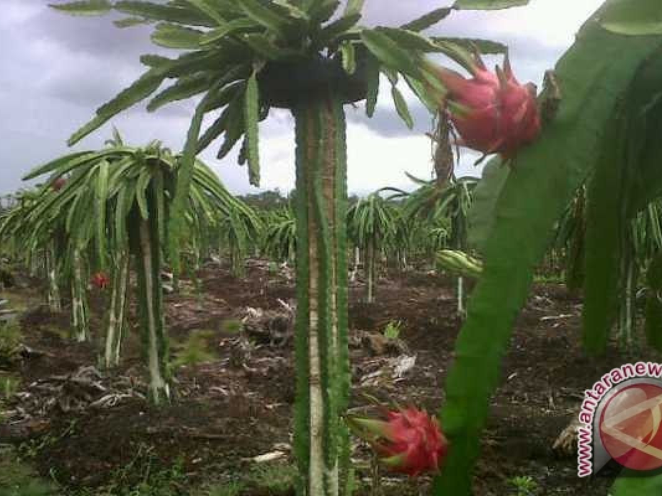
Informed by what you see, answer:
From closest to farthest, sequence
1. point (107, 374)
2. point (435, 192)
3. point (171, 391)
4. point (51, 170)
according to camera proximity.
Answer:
point (435, 192) < point (51, 170) < point (171, 391) < point (107, 374)

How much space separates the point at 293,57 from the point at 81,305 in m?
5.58

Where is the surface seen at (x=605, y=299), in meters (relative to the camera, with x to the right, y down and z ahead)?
(0.39, 0.07, 0.93)

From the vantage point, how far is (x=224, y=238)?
57.0 feet

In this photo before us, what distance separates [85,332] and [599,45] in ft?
24.2

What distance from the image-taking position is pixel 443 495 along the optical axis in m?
0.72

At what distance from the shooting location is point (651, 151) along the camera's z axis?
1014mm

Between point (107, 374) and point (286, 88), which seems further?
point (107, 374)

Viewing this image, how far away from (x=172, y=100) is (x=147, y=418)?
7.70ft

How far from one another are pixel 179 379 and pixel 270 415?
145cm

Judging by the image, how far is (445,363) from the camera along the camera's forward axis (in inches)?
229

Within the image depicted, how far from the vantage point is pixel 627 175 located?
90 centimetres

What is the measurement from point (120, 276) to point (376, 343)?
93.8 inches

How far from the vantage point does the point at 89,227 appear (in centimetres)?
368

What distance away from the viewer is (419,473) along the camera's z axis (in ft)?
2.66

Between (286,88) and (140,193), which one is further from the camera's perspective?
(140,193)

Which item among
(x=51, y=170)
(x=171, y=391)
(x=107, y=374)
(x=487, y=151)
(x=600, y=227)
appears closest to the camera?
(x=487, y=151)

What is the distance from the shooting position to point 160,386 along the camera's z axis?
13.1 feet

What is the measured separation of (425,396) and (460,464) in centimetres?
376

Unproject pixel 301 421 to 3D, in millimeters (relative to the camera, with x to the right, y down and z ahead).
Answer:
(-94, 565, 2133)

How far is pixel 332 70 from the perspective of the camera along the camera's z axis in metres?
2.14

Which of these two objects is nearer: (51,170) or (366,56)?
(366,56)

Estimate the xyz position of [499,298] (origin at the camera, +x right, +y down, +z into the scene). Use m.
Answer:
(0.18, 0.05, 0.69)
